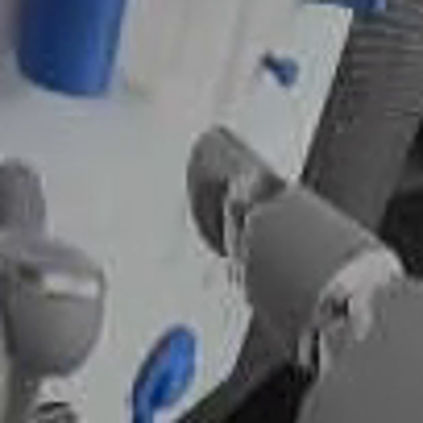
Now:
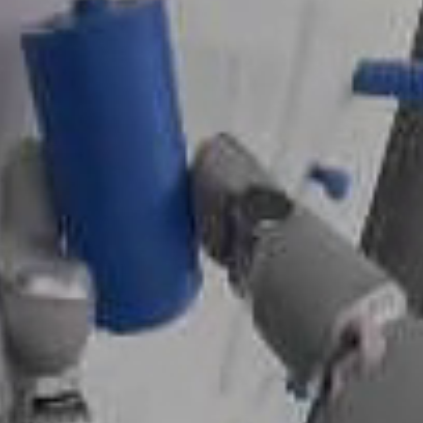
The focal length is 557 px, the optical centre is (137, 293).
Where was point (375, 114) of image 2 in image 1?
[327, 20]
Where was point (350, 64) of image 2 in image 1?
out of view
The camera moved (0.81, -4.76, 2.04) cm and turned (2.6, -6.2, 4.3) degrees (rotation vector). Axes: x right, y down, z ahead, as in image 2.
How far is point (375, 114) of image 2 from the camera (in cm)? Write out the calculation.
Same point in image 1: (327, 20)
Lens distortion: too large to triangulate
Depth by eye ≈ 32.7 cm
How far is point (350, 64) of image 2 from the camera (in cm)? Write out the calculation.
Same point in image 1: out of view, so can't triangulate
Depth by eye ≈ 26.7 cm
